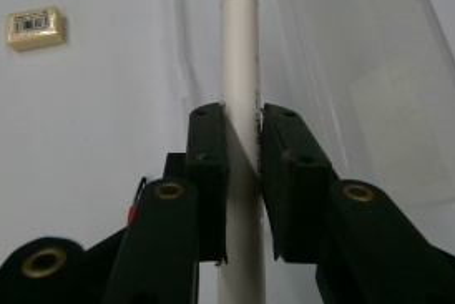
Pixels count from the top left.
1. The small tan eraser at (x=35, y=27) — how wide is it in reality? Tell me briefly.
Around 3.4 cm across.
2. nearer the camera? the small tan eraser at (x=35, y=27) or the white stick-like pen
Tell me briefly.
Should be the white stick-like pen.
